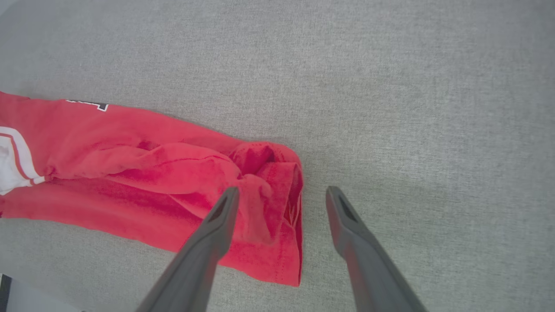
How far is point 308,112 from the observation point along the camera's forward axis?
18.6 cm

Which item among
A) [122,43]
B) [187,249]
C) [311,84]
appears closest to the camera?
[187,249]

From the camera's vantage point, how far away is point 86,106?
8.50 inches

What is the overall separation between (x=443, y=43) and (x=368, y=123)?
0.316ft

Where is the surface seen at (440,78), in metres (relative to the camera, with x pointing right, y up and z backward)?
(0.133, 0.062, -0.171)

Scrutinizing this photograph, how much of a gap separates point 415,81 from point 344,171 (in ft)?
0.311

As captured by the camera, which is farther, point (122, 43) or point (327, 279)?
point (122, 43)

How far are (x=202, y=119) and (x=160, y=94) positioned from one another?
2.36 inches

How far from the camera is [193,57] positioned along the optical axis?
222 millimetres

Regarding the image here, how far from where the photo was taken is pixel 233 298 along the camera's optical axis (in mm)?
182

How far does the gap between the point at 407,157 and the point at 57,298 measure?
39.9cm

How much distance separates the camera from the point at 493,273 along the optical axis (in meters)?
0.141

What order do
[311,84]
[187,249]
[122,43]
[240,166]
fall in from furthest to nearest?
[122,43] → [311,84] → [240,166] → [187,249]

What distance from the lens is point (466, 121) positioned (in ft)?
0.528

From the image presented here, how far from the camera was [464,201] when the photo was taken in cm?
15.2

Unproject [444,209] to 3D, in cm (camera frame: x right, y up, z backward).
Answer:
(12.3, -4.0, -15.4)

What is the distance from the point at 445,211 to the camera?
0.154 m

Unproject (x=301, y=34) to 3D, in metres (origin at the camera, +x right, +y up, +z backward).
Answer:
(0.023, 0.115, -0.203)

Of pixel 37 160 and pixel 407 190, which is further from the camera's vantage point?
pixel 37 160

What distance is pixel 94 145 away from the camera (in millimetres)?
193

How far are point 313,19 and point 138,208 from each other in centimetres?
23.7

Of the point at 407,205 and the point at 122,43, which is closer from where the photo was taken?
the point at 407,205

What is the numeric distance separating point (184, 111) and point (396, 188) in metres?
0.201
